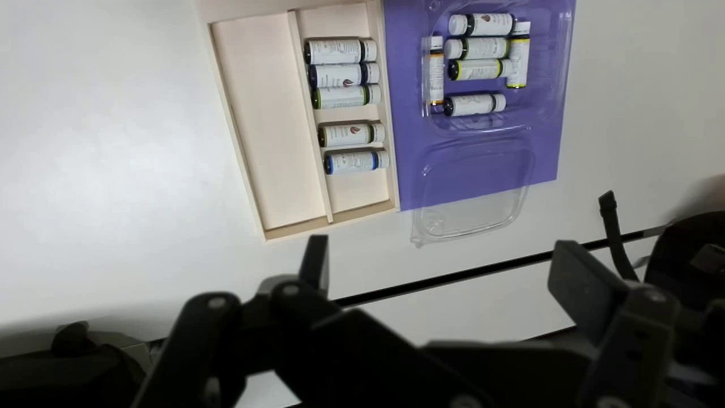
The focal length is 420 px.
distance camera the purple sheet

53.7 cm.

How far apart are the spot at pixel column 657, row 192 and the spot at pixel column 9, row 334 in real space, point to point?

94.3 cm.

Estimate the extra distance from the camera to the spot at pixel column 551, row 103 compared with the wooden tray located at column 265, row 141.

9.9 cm.

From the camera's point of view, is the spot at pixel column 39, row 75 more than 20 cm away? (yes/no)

Yes.

